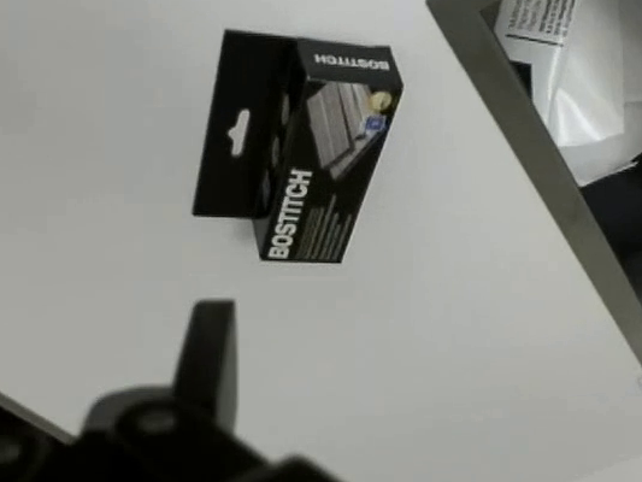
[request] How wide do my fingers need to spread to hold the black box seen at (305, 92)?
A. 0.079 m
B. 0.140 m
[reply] A
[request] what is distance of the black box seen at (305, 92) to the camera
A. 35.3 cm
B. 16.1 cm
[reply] A
